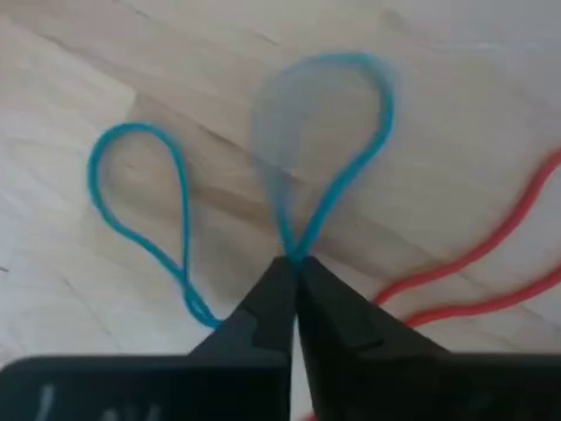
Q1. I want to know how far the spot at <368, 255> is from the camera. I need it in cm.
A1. Its depth is about 10.5 cm.

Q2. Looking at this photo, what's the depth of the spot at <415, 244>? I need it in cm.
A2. I'd say 10.4 cm.

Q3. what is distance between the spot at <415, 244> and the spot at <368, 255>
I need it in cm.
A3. It comes to 1.3 cm.

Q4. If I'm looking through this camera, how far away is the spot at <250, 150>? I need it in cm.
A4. About 9.7 cm from the camera.

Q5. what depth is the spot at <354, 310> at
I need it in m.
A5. 0.072 m from the camera.

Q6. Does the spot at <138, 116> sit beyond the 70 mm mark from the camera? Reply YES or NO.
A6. YES

